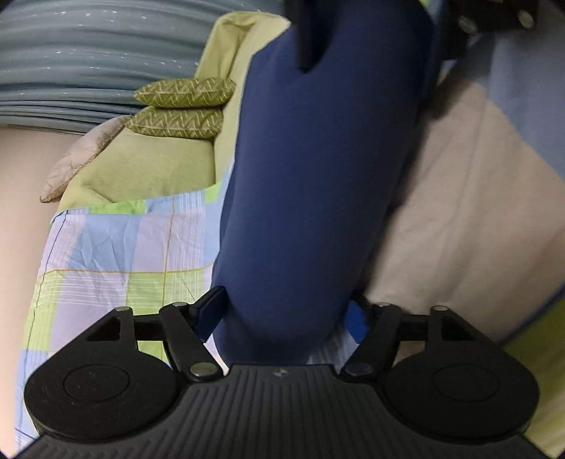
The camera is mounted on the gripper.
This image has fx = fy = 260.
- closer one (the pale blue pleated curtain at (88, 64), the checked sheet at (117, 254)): The checked sheet.
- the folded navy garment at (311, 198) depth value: 10 centimetres.
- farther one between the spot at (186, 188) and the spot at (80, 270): The spot at (186, 188).
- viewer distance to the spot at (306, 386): 6 centimetres.
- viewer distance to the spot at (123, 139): 76 centimetres.
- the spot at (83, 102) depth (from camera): 103 centimetres.
